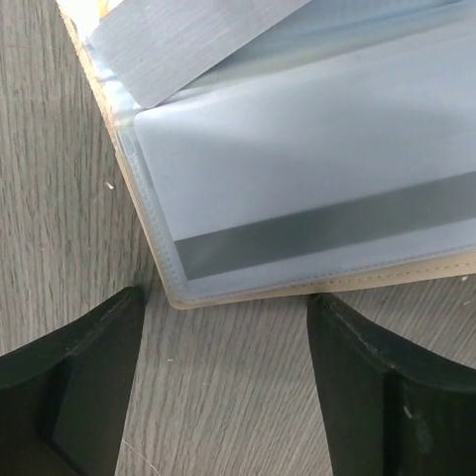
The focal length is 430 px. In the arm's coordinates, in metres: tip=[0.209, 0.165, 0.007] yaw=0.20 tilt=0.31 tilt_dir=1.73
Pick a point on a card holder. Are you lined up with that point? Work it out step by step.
Card holder: pixel (321, 164)
Going straight down, the gripper lands at: (222, 295)
Offset right in the picture ≈ 0.026 m
Offset up in the picture ≈ 0.054 m
Picture right, in the arm's axes = (cos(yaw), sin(yaw)) = (cos(0.20), sin(0.20)) = (0.980, 0.199)
Picture up, in the arm's axes = (-sin(yaw), cos(yaw)) = (-0.199, 0.980)
Move = offset right × picture right + offset up × picture up = 0.026 × (0.980, 0.199) + 0.054 × (-0.199, 0.980) = (0.015, 0.058) m
Goal = tip + move = (0.209, 0.165) + (0.015, 0.058) = (0.224, 0.223) m
Distance to move = √(0.015² + 0.058²) = 0.060 m
Lined up (within 0.02 m)? 0.060 ≥ 0.02, so no
